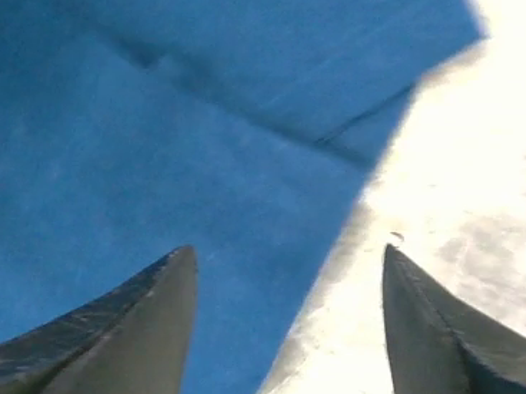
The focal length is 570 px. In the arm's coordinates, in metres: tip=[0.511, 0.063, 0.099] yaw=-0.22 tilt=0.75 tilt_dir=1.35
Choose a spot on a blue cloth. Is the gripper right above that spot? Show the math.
Blue cloth: pixel (115, 58)
Spot straight below the gripper: (294, 214)
Gap right in the picture ≈ -0.068 m
Gap up in the picture ≈ 0.062 m
Picture right, in the arm's axes = (cos(yaw), sin(yaw)) = (cos(-0.22), sin(-0.22)) = (0.976, -0.218)
Picture up, in the arm's axes = (-sin(yaw), cos(yaw)) = (0.218, 0.976)
Move = gap right × picture right + gap up × picture up = -0.068 × (0.976, -0.218) + 0.062 × (0.218, 0.976) = (-0.053, 0.075) m
Target = tip + move = (0.511, 0.063) + (-0.053, 0.075) = (0.458, 0.138) m
Distance to move = √((-0.053)² + 0.075²) = 0.092 m
Lined up (within 0.02 m)? 0.092 ≥ 0.02, so no
